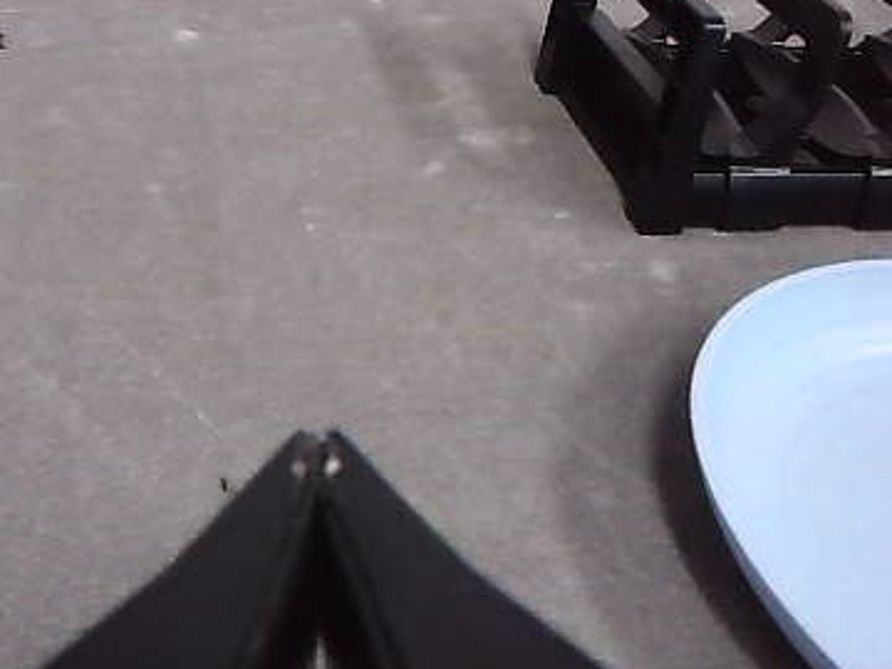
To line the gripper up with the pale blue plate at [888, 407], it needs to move 16 cm to the right.
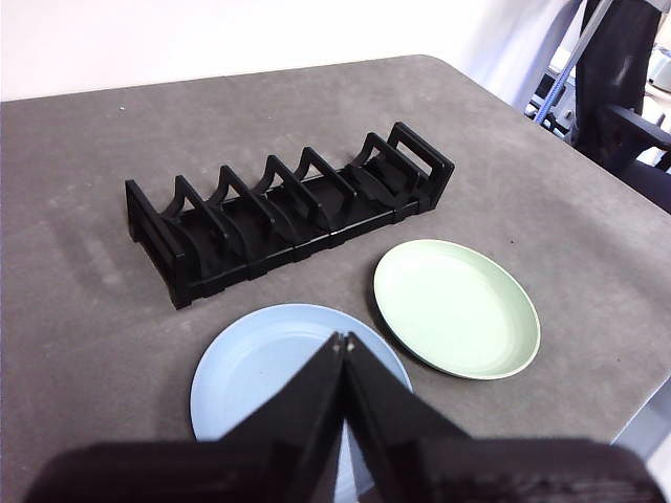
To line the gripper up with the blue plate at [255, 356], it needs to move 9 cm to the left.
